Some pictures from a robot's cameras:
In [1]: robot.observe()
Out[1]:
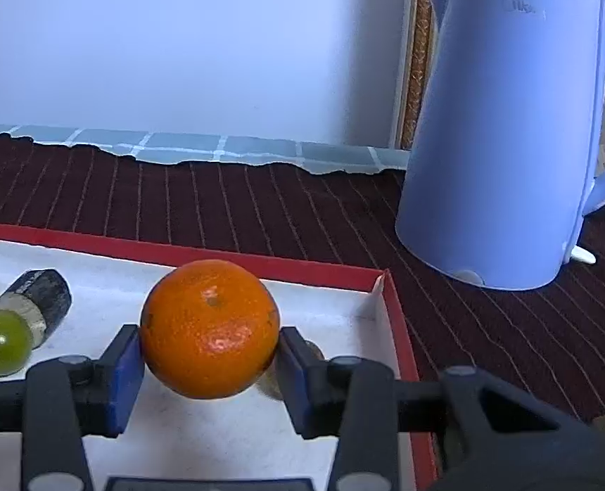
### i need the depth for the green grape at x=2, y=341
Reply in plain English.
Looking through the camera, the green grape at x=2, y=341 is about 21.8 centimetres away.

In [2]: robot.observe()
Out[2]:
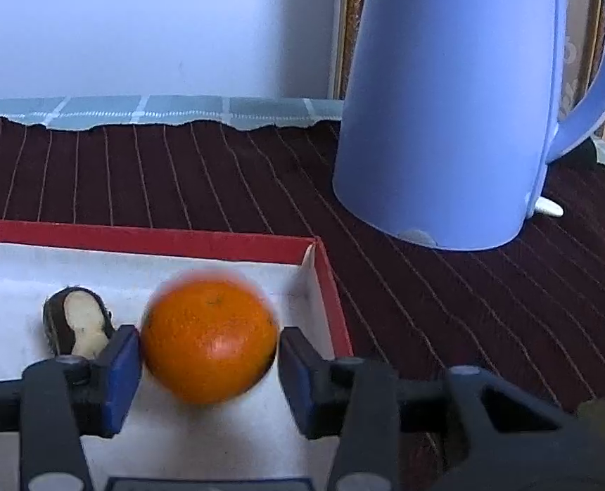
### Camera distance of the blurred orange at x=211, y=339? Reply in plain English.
The blurred orange at x=211, y=339 has a depth from the camera of 12.5 centimetres.

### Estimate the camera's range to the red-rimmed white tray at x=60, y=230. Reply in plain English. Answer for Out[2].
The red-rimmed white tray at x=60, y=230 sits 23.6 centimetres from the camera.

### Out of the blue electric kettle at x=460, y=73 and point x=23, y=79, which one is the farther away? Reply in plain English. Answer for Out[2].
Ranking the blue electric kettle at x=460, y=73 and point x=23, y=79 by depth, the farther comes out as point x=23, y=79.

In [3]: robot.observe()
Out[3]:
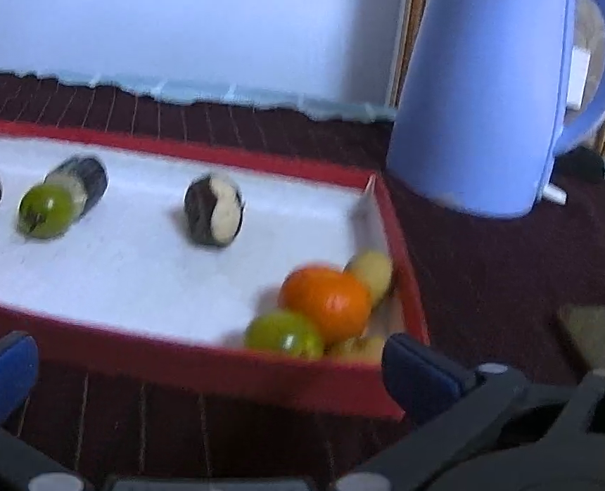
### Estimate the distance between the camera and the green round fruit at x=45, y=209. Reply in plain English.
Measured from the camera, the green round fruit at x=45, y=209 is 26.4 centimetres away.

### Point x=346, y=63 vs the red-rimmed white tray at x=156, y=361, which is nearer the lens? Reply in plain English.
Of point x=346, y=63 and the red-rimmed white tray at x=156, y=361, the shallower in depth is the red-rimmed white tray at x=156, y=361.

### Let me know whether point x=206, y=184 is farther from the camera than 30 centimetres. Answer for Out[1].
Yes

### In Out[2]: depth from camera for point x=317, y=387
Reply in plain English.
From the look of it, point x=317, y=387 is 10.1 centimetres from the camera.

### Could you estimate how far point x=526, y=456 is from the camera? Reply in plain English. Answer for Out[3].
The distance from the camera to point x=526, y=456 is 6.4 centimetres.

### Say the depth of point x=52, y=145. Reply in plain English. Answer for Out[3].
Point x=52, y=145 has a depth from the camera of 34.1 centimetres.

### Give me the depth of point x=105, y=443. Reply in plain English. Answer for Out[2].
The estimated depth of point x=105, y=443 from the camera is 17.7 centimetres.

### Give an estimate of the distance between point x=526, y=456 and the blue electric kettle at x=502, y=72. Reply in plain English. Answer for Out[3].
Going straight from point x=526, y=456 to the blue electric kettle at x=502, y=72 covers 38.2 centimetres.

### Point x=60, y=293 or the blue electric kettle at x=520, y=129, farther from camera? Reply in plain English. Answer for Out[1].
Between point x=60, y=293 and the blue electric kettle at x=520, y=129, the one lying at greater depth is the blue electric kettle at x=520, y=129.

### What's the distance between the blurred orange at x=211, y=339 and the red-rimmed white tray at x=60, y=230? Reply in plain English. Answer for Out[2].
The Euclidean distance from the blurred orange at x=211, y=339 to the red-rimmed white tray at x=60, y=230 measures 14.9 centimetres.

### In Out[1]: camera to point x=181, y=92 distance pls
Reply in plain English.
Looking through the camera, point x=181, y=92 is about 81.8 centimetres away.

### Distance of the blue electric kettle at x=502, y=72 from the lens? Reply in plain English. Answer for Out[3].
The blue electric kettle at x=502, y=72 appears at a camera distance of 38.3 centimetres.

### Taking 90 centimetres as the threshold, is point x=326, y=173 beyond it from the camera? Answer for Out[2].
No

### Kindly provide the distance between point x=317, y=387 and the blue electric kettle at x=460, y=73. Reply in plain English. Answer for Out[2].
distance from point x=317, y=387 to the blue electric kettle at x=460, y=73 is roughly 24.3 centimetres

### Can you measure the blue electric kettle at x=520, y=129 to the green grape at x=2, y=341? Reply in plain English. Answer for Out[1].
The Euclidean distance from the blue electric kettle at x=520, y=129 to the green grape at x=2, y=341 measures 33.8 centimetres.

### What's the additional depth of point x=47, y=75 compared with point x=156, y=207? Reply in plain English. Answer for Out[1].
Point x=47, y=75 is more remote from the camera than point x=156, y=207 by 39.4 centimetres.

